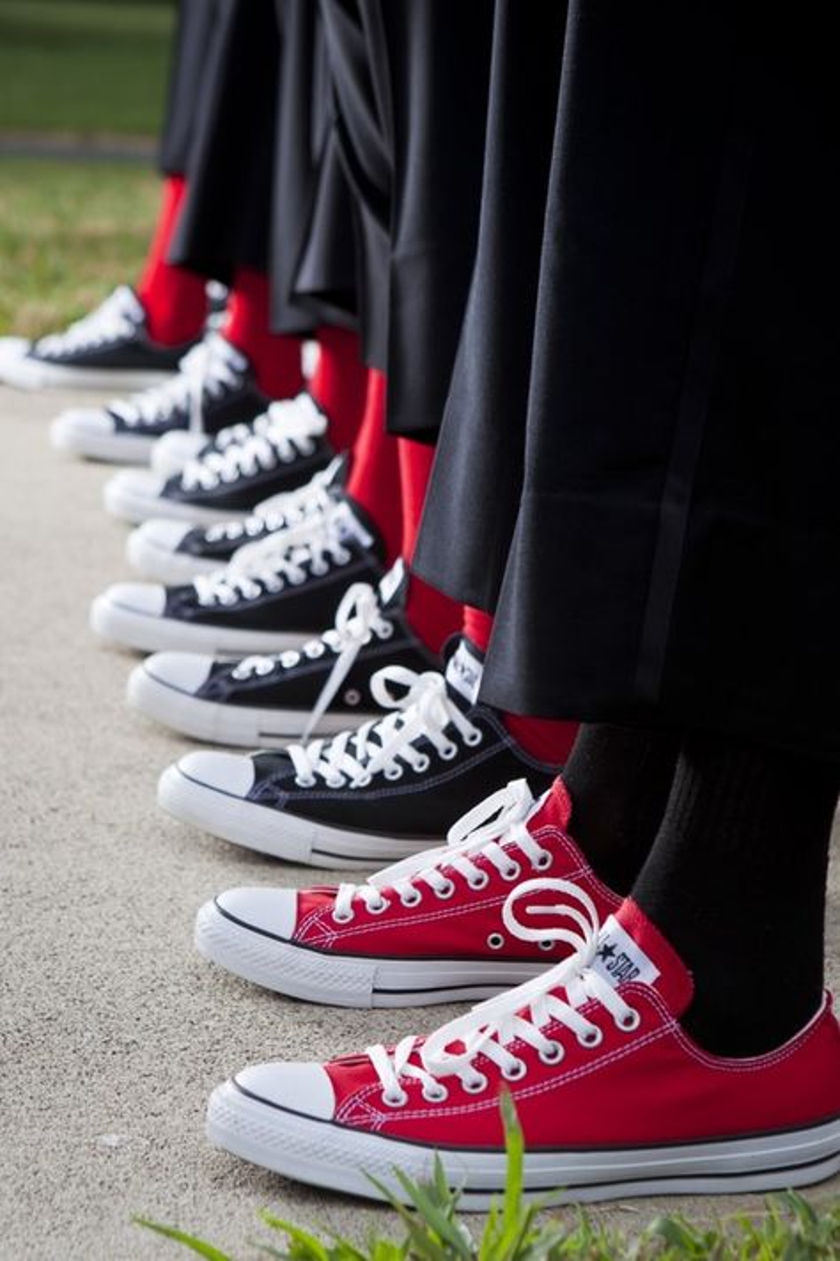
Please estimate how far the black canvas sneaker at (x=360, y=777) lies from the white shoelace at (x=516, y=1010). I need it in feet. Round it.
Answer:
1 ft
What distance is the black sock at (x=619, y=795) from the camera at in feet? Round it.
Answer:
5 ft
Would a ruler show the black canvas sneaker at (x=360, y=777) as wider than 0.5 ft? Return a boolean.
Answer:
false
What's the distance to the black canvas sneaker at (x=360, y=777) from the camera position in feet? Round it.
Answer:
6 ft
